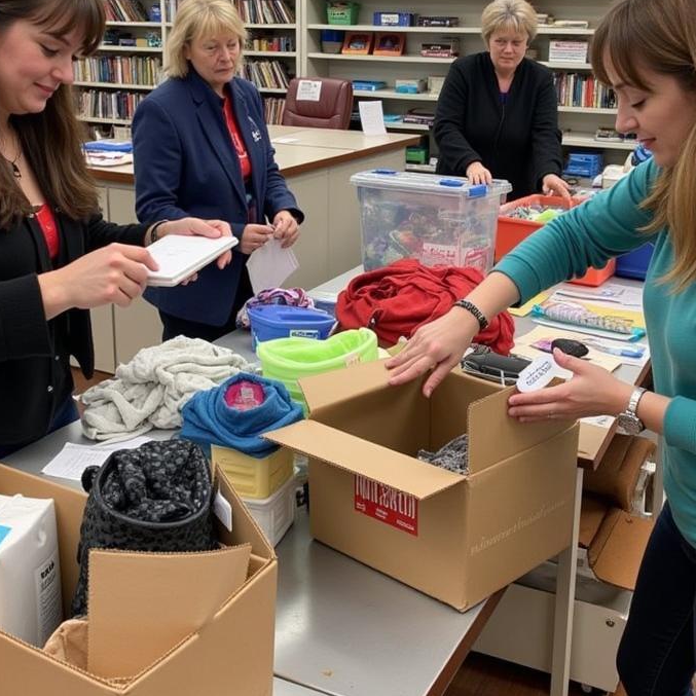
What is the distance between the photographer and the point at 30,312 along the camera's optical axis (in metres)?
1.20

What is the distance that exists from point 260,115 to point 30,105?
1.43 m

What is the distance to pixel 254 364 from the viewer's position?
1.89m

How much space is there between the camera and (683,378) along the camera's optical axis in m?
1.14

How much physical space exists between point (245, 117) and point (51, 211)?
4.05 feet

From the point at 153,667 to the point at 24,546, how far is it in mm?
270

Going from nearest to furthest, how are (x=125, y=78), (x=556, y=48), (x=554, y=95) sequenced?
(x=554, y=95) < (x=556, y=48) < (x=125, y=78)

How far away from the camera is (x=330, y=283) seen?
2721 mm

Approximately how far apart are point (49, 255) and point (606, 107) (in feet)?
16.4

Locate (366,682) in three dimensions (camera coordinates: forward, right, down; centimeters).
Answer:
(108, 2, 40)

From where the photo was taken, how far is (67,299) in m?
1.24

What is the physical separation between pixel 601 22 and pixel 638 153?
2097 millimetres

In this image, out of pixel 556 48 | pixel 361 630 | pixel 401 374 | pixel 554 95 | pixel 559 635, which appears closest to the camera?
pixel 361 630

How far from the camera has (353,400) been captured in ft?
4.44

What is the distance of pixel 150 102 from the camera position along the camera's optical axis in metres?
2.43

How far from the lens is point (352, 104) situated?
5.83m

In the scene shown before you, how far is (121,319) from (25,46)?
2524mm

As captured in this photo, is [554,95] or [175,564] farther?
[554,95]

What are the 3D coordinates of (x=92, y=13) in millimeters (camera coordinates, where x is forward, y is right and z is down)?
(1348, -409, -533)

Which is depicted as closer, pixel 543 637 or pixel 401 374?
pixel 401 374

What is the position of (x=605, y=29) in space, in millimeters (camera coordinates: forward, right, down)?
(1086, 335, -415)

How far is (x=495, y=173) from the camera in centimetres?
360

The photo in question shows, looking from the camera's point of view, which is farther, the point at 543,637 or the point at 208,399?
the point at 543,637
